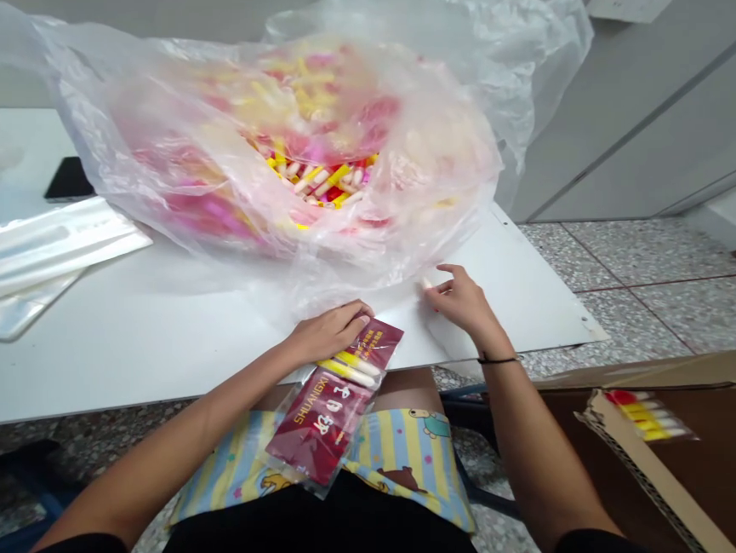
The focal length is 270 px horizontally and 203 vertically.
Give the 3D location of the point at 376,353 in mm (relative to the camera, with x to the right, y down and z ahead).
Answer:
(11, 133, 344)

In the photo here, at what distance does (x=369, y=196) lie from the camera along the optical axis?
366mm

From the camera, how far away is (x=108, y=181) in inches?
9.27

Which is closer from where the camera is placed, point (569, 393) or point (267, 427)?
point (267, 427)

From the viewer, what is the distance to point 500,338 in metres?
0.298

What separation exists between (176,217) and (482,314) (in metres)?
0.362

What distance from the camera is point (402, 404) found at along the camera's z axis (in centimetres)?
39.4

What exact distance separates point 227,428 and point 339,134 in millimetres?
528

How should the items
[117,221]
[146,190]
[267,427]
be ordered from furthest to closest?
1. [117,221]
2. [267,427]
3. [146,190]

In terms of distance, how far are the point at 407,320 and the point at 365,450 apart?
9.54 inches

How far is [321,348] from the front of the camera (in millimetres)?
286

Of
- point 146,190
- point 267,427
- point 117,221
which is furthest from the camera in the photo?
point 117,221

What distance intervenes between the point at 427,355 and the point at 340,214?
0.265m

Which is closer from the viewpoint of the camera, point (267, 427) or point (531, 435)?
point (531, 435)

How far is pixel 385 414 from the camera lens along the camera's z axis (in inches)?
14.99

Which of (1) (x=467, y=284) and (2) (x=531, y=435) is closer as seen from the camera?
(2) (x=531, y=435)

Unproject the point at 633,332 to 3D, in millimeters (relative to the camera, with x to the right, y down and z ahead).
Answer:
(1273, 365, 1425)

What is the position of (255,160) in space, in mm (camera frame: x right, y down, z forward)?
(-138, -187, 323)

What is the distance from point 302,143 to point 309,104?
0.415 feet

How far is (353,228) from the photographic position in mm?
356

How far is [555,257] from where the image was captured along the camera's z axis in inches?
63.65

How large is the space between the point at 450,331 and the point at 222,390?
0.990 ft

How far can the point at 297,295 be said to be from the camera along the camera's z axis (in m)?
0.296
